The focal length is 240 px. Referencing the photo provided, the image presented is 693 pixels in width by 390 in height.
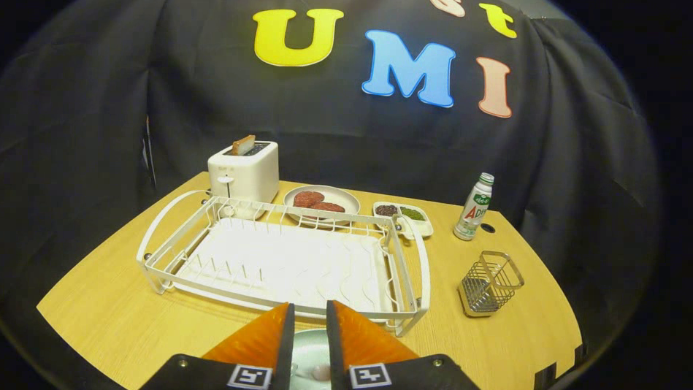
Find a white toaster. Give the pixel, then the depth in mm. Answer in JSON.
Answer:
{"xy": [244, 170], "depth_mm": 451}

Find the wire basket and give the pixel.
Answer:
[491,282]

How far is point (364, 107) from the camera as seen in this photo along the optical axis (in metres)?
0.79

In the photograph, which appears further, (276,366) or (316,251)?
(316,251)

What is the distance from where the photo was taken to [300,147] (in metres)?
0.82

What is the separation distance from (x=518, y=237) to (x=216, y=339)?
33.43 inches

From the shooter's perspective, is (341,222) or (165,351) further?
(341,222)

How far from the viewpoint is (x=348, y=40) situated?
0.69 metres

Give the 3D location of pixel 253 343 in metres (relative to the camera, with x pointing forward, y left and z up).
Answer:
(0.080, 0.039, -0.076)

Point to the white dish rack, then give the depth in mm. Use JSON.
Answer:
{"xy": [286, 264], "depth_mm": 393}

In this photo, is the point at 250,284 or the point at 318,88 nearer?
the point at 250,284

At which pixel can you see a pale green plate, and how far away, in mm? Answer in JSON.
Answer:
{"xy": [308, 377], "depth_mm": 190}

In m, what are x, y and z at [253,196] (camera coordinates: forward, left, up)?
(0.483, 0.197, -0.001)

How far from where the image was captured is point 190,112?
717 mm

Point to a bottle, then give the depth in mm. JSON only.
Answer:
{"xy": [472, 207], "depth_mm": 544}

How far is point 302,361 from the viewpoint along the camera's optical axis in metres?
0.21

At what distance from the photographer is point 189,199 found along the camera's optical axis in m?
0.59

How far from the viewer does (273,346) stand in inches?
3.16

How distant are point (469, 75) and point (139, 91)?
4.254 ft

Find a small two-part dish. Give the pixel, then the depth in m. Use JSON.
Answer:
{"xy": [418, 216], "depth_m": 0.639}

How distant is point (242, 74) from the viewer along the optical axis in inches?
27.35

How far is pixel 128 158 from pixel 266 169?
0.65 meters

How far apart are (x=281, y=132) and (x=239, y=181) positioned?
0.40 metres
